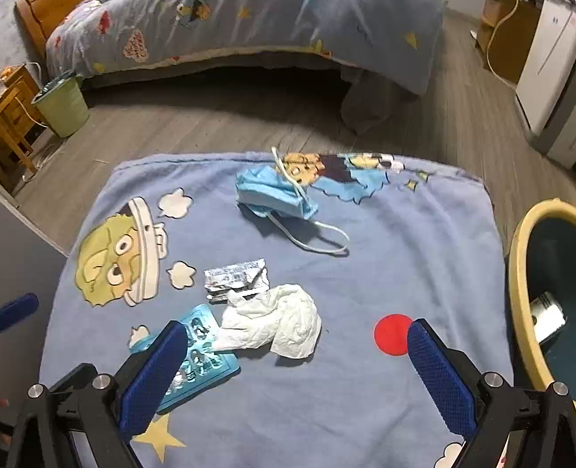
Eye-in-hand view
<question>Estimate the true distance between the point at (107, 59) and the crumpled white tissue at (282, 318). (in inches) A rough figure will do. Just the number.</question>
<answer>52</answer>
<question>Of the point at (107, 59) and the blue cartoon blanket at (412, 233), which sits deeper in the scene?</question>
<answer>point at (107, 59)</answer>
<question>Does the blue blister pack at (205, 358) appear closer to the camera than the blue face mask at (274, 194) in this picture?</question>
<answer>yep</answer>
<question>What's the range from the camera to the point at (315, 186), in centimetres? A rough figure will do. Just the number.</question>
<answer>29</answer>
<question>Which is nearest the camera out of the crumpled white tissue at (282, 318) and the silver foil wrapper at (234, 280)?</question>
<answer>crumpled white tissue</answer>
